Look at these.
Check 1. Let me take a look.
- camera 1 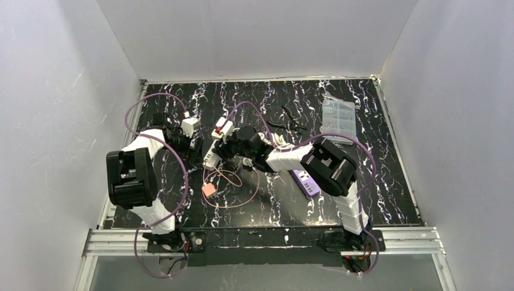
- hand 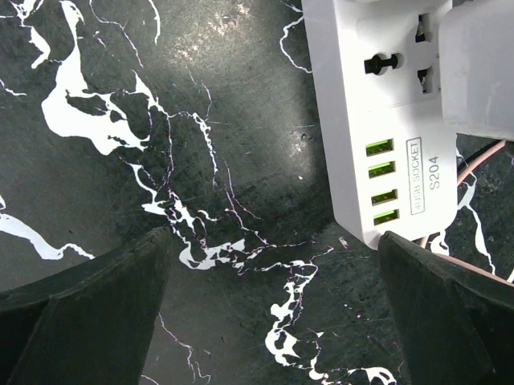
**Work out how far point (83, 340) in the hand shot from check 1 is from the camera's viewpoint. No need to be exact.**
about 9 centimetres

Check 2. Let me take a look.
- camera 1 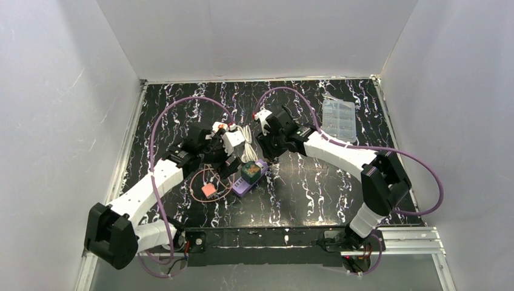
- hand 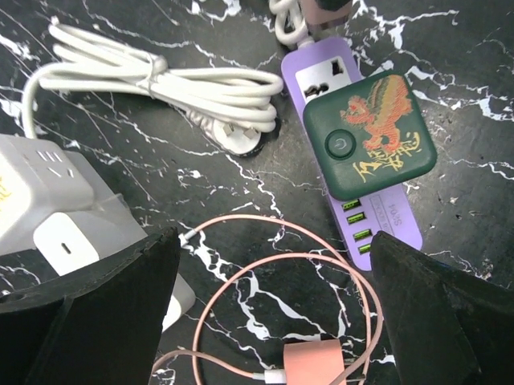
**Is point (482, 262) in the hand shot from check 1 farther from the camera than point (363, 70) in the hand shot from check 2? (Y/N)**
N

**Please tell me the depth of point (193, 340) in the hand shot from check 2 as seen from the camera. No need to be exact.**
about 28 centimetres

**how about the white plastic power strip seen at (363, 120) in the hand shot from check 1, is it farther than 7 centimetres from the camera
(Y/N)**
Y

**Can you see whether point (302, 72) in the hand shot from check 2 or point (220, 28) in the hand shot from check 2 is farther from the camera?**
point (220, 28) in the hand shot from check 2

